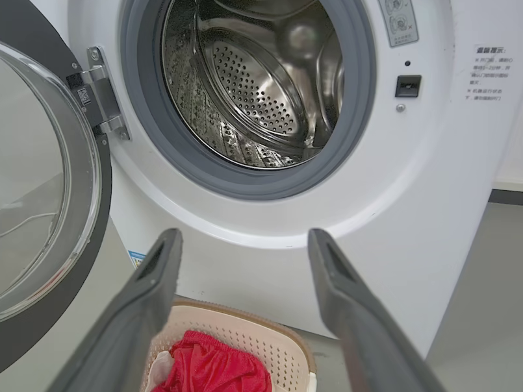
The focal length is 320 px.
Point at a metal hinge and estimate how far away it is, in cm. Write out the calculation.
Position in the image: (103, 117)
Edge pixels: (81, 103), (113, 92)
Size in the image = √((113 - 81)² + (103 - 92)²) = 34 px
Physical size ≈ 5.2 cm
Distance from the camera = focal length × physical size / size in the image = 320 × 5.2 / 34 = 48.9 cm
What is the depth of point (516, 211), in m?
0.863
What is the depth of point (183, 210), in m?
0.580
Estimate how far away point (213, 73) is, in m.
0.800
